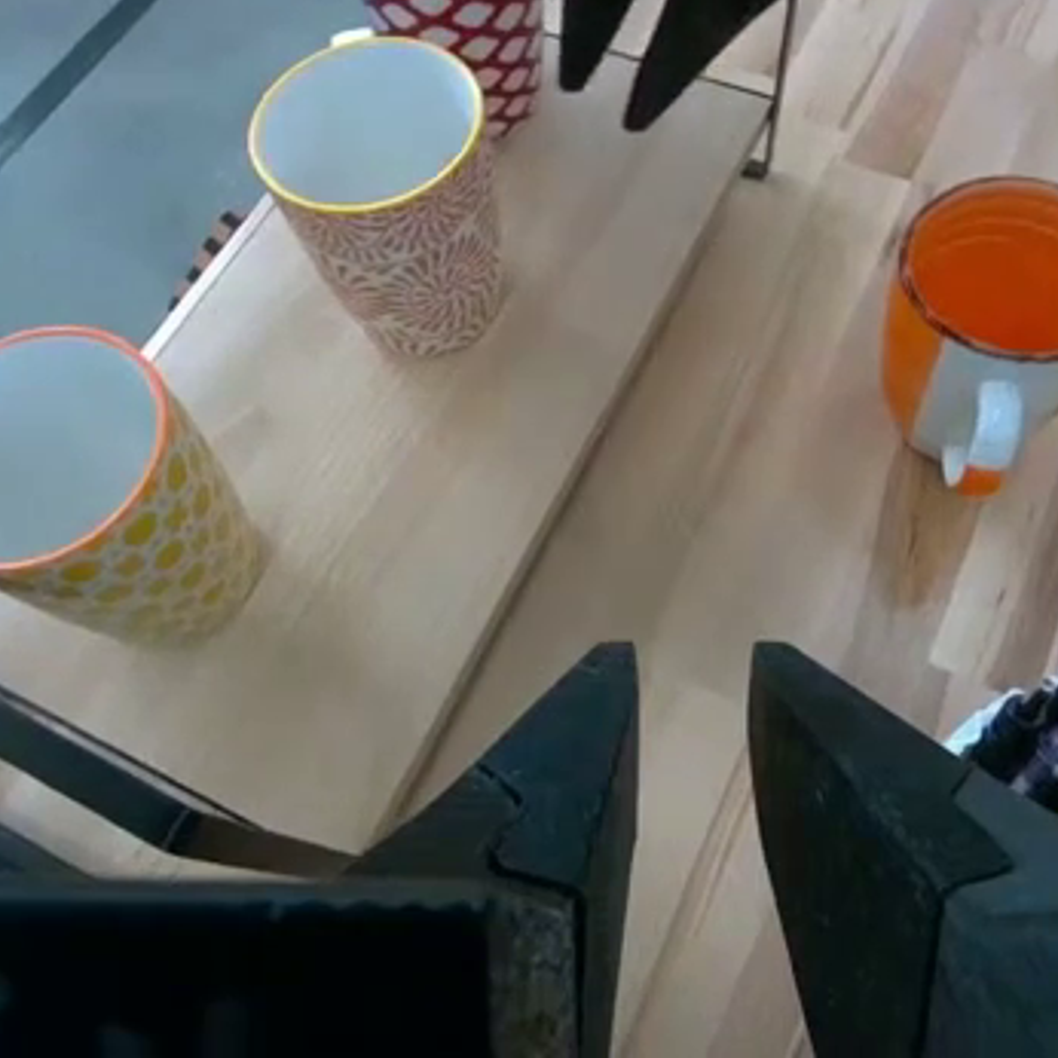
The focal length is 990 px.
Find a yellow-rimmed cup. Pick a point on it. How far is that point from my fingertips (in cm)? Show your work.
Where the fingertips would meet: pixel (707, 688), depth ≈ 11.0 cm
Yellow-rimmed cup: pixel (368, 129), depth ≈ 38.2 cm
Forward = object depth − fingertip depth = 38.2 − 11.0 = 27.2 cm
Right of the fingertips ≈ -10.6 cm
Down from the fingertips ≈ -16.8 cm
Distance = √(forward² + right² + down²) = √(27.2² + (-10.6)² + (-16.8)²) = 33.7 cm
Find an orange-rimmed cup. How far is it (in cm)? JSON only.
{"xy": [1019, 282], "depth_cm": 40.1}
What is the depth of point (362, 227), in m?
0.340
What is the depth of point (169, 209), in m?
1.703
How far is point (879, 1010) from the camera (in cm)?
7.0
